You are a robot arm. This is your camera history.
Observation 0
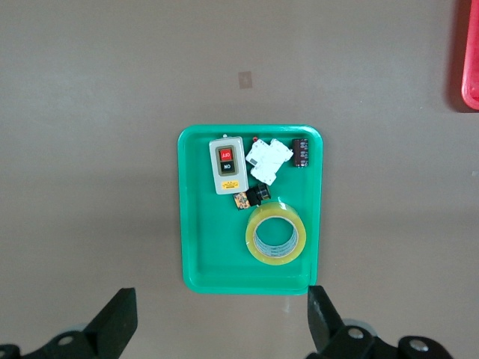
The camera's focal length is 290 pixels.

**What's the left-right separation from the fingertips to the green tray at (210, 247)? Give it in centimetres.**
5.4 centimetres left.

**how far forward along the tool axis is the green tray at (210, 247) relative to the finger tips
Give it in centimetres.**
42.0 centimetres.

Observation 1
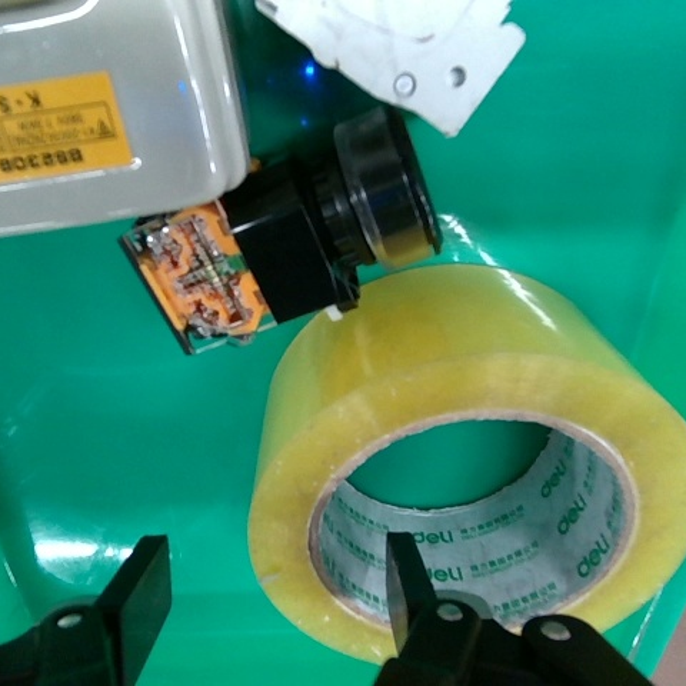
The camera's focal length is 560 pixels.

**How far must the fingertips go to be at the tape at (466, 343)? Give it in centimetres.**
9.1 centimetres.

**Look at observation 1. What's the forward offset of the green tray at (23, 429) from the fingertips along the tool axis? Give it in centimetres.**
1.7 centimetres.

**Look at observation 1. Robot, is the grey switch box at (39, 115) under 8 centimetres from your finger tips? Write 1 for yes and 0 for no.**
0

